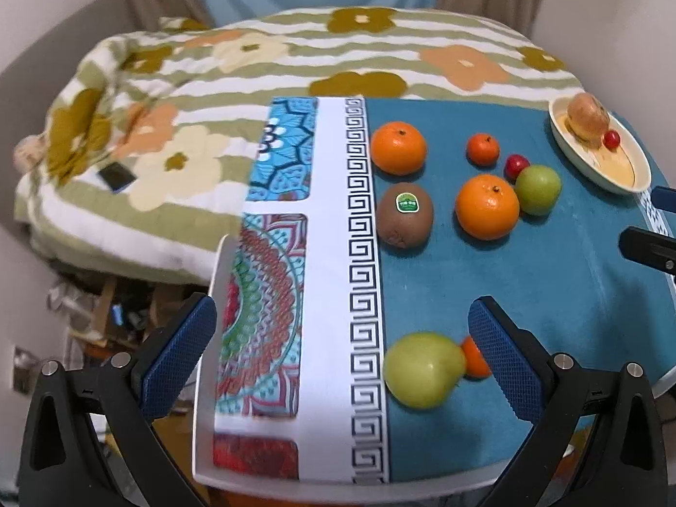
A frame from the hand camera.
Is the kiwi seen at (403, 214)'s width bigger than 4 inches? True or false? False
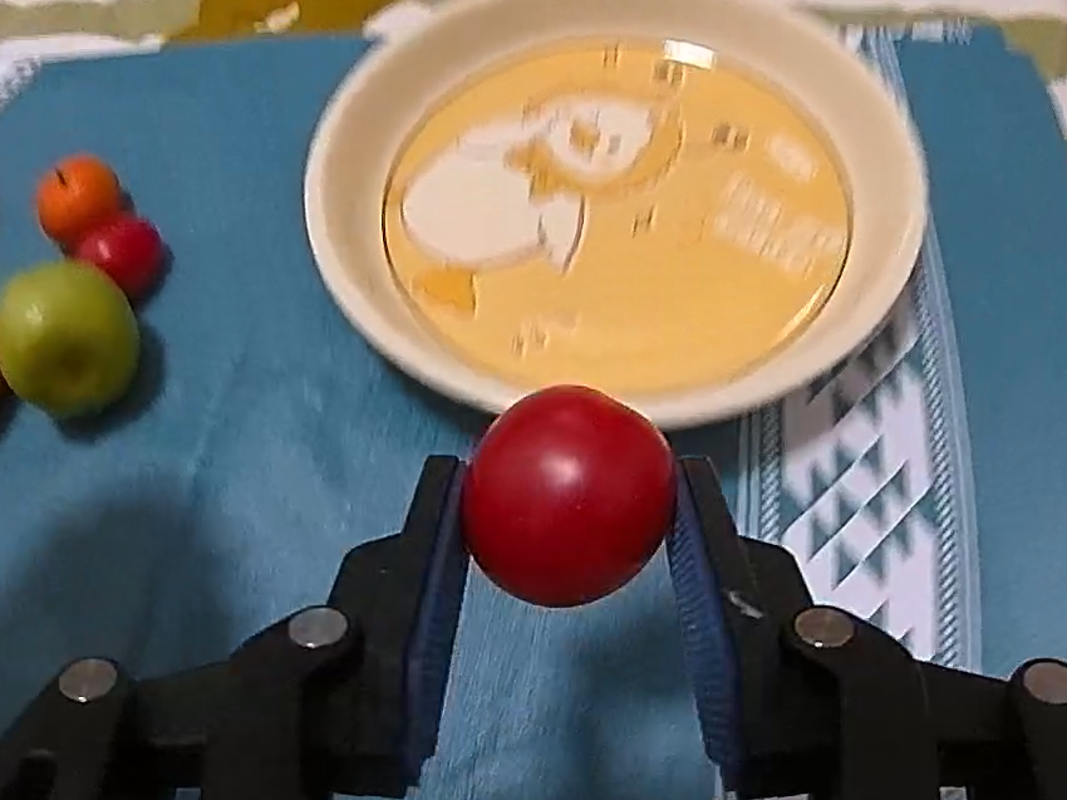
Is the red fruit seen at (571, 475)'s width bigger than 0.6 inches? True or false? True
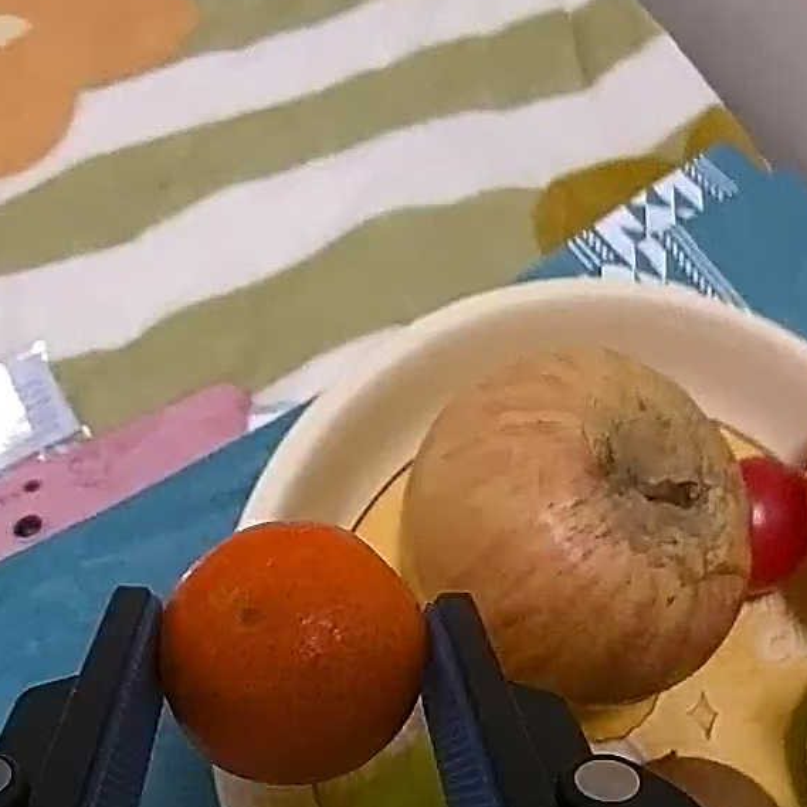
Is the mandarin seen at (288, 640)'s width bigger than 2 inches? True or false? False
